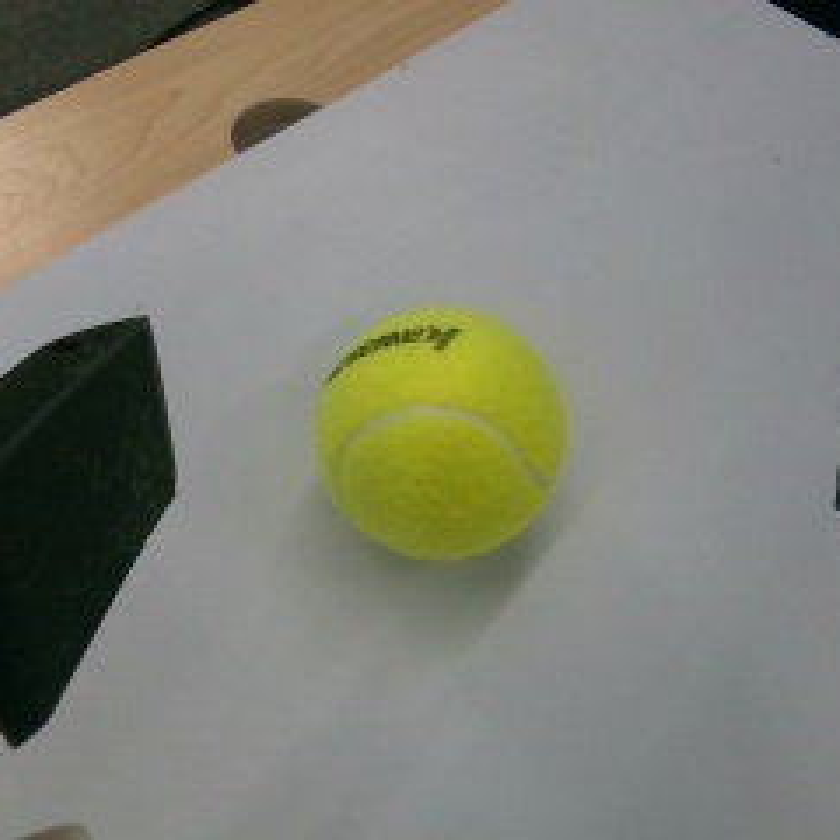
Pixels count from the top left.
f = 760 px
1. is the tennis ball thinner than 15cm across
(A) Yes (B) No
A
